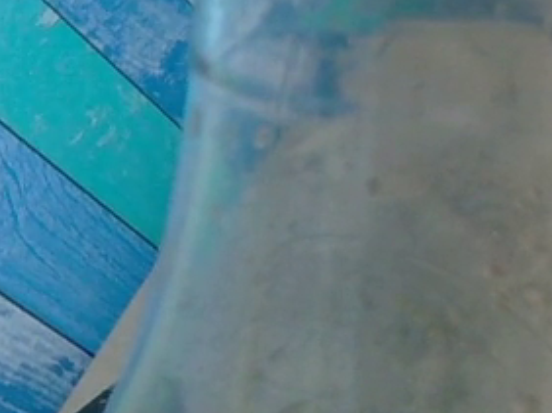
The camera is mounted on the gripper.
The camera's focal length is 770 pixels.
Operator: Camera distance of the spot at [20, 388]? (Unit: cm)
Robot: The camera is 58.7 centimetres from the spot at [20, 388].
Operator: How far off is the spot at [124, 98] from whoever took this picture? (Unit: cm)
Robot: Its depth is about 64.6 centimetres.
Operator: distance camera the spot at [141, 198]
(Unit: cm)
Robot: 64.9 centimetres.
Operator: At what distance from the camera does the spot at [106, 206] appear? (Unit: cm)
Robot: 63.2 centimetres from the camera.
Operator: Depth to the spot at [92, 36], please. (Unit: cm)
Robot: 63.2 centimetres from the camera.
